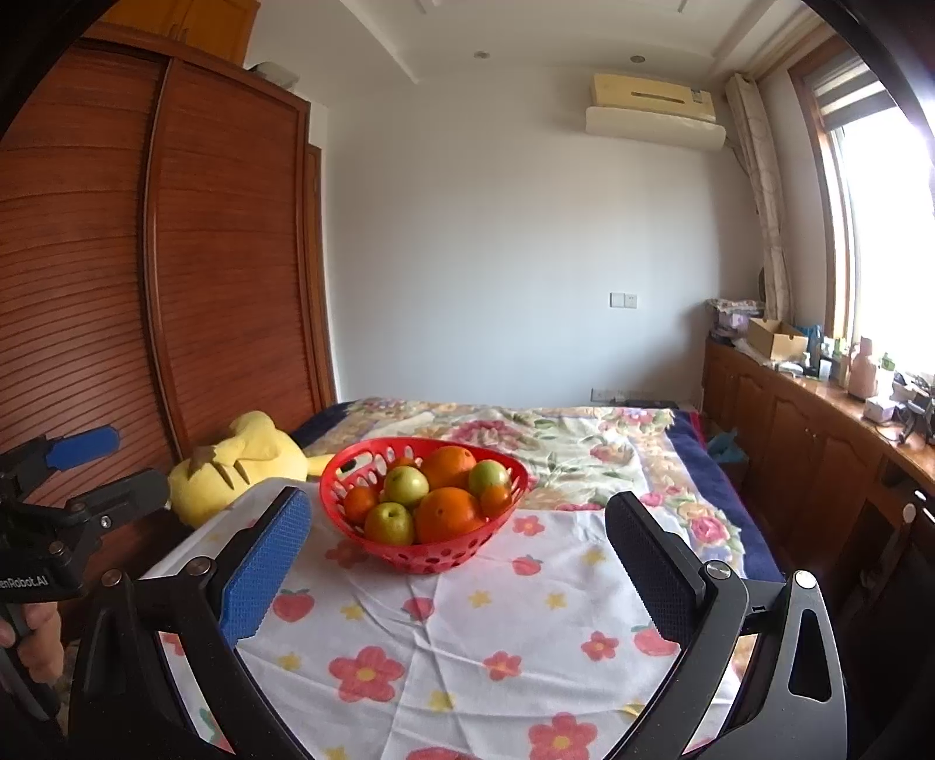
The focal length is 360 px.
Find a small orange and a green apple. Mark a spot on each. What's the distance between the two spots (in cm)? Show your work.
Small orange: pixel (449, 513), depth ≈ 34.4 cm
Green apple: pixel (387, 524), depth ≈ 34.7 cm
Offset across the image ≈ 6.6 cm
Depth offset = 34.7 − 34.4 = 0.3 cm
Distance = √(offset across the image² + depth offset²) = √(6.6² + 0.3²) = 6.6 cm
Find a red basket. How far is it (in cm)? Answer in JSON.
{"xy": [371, 455], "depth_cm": 47.8}
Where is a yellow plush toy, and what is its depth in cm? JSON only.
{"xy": [258, 452], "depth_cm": 75.0}
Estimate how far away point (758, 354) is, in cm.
126.9
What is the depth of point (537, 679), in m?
0.226
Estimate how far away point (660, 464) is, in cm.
101.2
